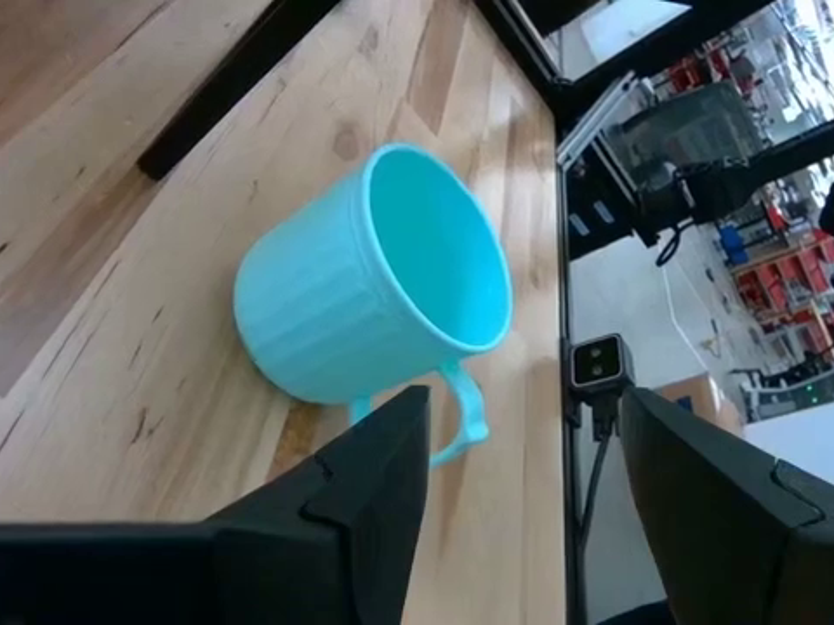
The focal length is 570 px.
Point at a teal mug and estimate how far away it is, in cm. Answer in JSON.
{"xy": [369, 276], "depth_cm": 18.7}
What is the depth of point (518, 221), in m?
0.525
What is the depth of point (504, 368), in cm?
40.8
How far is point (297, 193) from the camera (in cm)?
30.1
